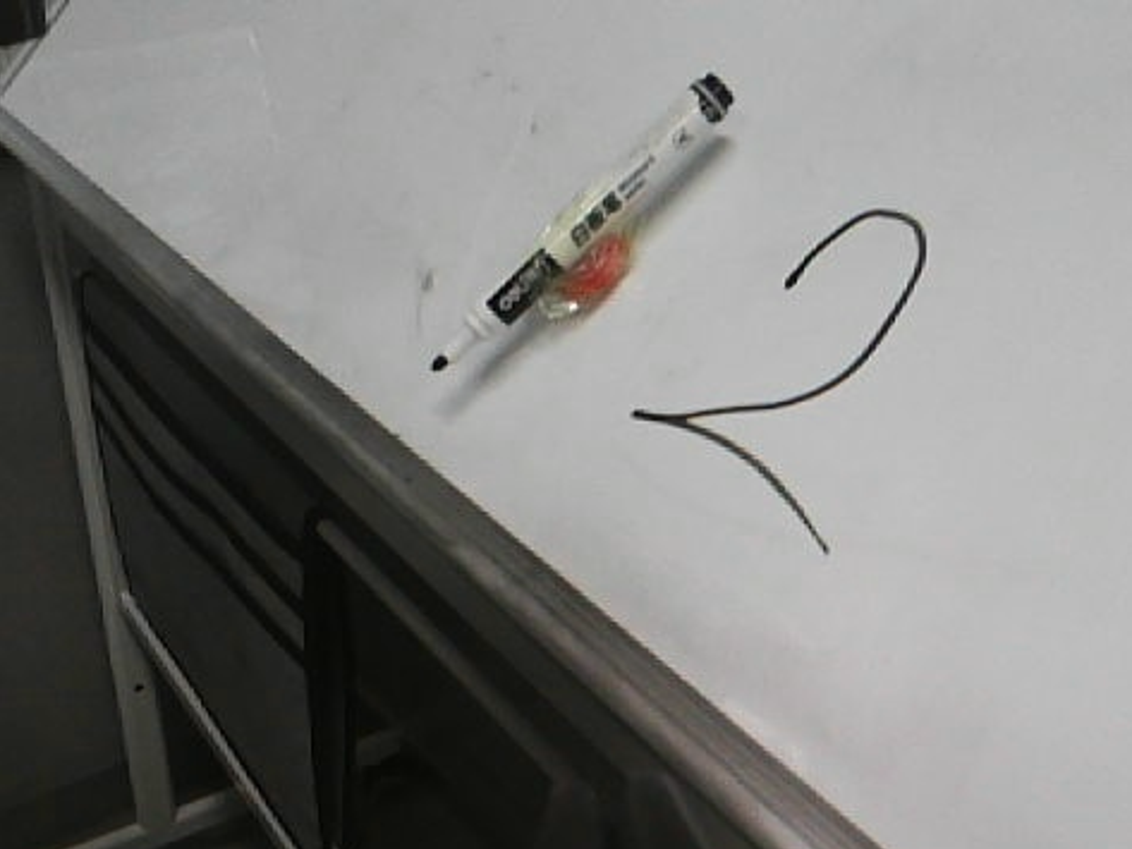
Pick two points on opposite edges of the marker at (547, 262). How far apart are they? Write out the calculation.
Real size ≈ 13.5 cm
Edge pixels: (435, 370), (727, 89)
Apparent size = √((727 - 435)² + (370 - 89)²) = 405 px
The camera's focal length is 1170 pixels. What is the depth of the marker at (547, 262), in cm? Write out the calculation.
Distance from the camera = focal length × real size / apparent size = 1170 × 13.5 / 405 = 39.0 cm
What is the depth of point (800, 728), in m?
0.306
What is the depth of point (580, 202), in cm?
39.4
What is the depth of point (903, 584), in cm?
30.5
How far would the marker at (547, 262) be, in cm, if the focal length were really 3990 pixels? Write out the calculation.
Distance from the camera = focal length × real size / apparent size = 3990 × 13.5 / 405 = 133.0 cm
